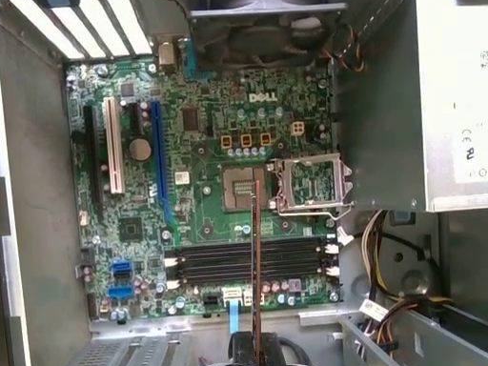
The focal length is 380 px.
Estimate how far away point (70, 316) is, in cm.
32.6
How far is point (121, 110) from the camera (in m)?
0.35
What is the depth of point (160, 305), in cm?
36.3
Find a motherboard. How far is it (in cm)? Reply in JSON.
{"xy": [174, 142], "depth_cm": 35.3}
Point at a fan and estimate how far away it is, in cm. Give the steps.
Location: (240, 30)
Opposite edges: (192, 32), (331, 32)
Apparent size = 331 - 192 = 139 px
Actual size ≈ 9.0 cm
Depth = focal length × actual size / apparent size = 380 × 9.0 / 139 = 24.6 cm
